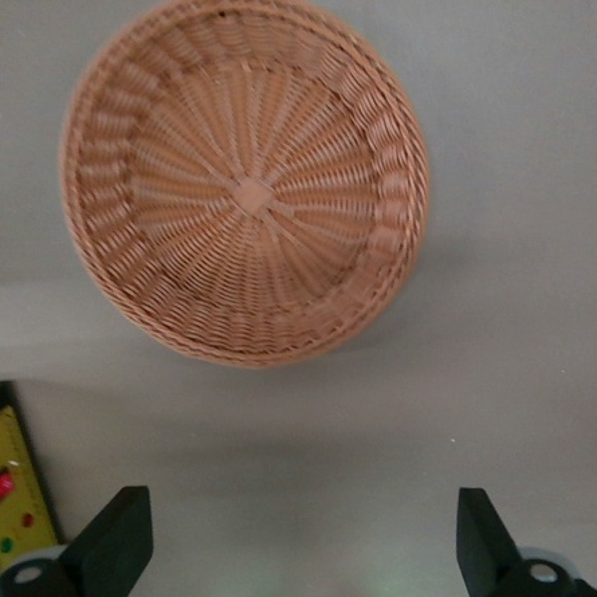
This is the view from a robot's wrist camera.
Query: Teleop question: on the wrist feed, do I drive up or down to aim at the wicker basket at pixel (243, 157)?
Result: up
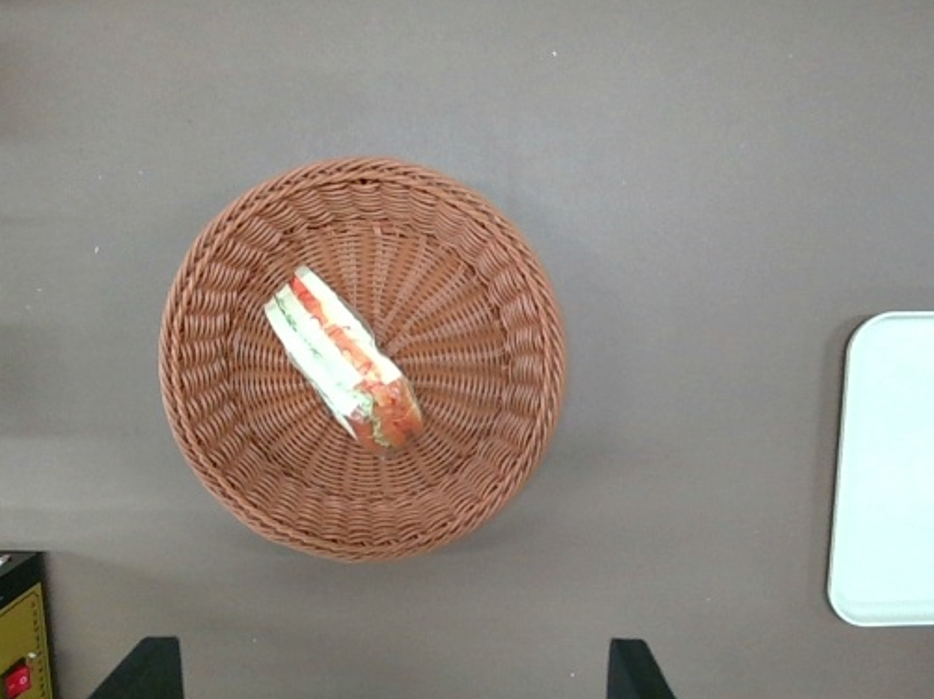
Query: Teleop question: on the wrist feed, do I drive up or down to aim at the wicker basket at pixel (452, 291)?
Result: up
